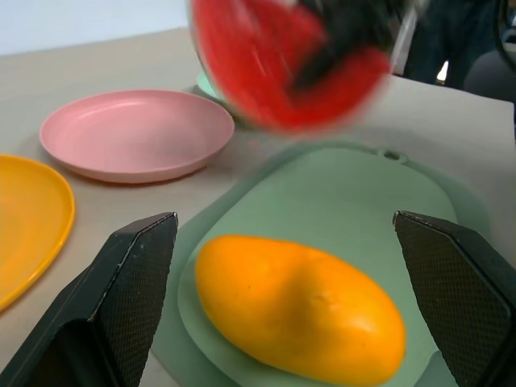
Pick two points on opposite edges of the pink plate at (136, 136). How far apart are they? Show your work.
True size ≈ 18.3 cm
Edge pixels: (39, 136), (231, 136)
Apparent size = 231 - 39 = 192 px
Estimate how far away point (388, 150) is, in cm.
37.3
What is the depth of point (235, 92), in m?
0.221
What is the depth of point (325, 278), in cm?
14.7
